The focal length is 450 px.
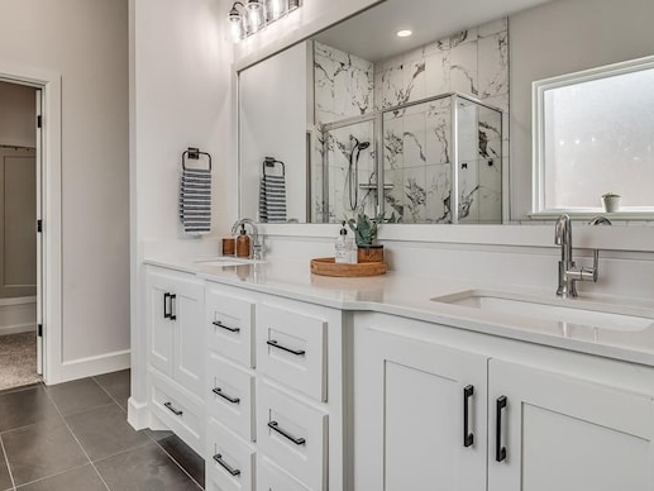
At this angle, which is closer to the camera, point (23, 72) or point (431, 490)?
point (431, 490)

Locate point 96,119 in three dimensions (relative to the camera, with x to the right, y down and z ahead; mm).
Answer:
(-1659, -907, 3189)

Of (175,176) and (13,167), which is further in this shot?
(13,167)

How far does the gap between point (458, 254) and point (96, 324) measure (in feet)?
8.79

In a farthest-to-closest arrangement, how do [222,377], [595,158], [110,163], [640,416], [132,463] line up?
[110,163]
[132,463]
[222,377]
[595,158]
[640,416]

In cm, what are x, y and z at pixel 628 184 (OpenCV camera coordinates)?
(88, -18, 133)

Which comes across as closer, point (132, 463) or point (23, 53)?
point (132, 463)

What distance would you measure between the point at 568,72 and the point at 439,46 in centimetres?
50

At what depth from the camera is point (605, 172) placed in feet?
4.50

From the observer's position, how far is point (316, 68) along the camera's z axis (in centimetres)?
227

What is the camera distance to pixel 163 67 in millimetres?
2511

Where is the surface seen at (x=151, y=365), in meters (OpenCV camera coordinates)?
(-0.93, 0.63, 2.41)

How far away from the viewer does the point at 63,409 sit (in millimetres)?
2619

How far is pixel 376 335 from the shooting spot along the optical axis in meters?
1.22

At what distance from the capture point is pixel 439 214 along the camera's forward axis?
1797 mm

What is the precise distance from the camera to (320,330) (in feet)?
4.26

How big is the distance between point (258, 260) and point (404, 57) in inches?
53.0

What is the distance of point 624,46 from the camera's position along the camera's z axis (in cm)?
132

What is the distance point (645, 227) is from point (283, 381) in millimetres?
1146

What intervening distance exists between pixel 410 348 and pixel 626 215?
0.78 metres

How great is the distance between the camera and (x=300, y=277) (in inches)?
68.9

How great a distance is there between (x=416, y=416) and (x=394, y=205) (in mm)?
1020

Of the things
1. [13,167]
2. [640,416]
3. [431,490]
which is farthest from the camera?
[13,167]
